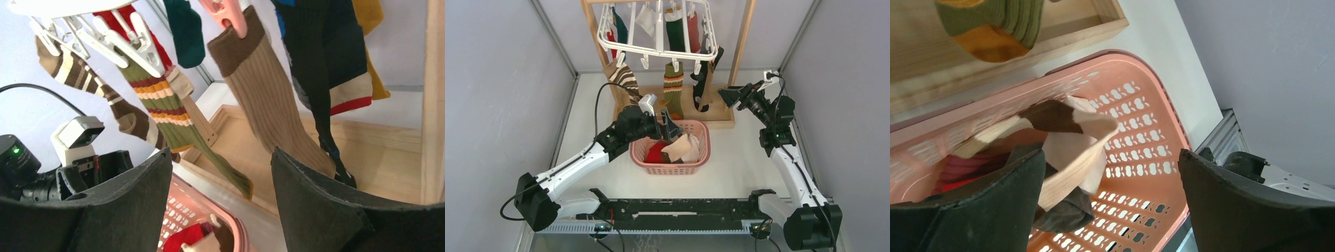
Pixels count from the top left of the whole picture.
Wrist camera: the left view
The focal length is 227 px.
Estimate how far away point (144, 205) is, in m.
0.095
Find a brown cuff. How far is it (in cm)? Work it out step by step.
Location: (237, 51)
Edges: (226, 29), (250, 54)
Apparent span = √((250 − 226)² + (54 − 29)²) = 35 px
Real span ≈ 2.8 cm
Distance = focal length × real span / apparent span = 227 × 2.8 / 35 = 18.2 cm
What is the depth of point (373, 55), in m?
0.512
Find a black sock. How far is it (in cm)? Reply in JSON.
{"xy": [315, 63], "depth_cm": 26.0}
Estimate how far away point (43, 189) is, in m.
0.292
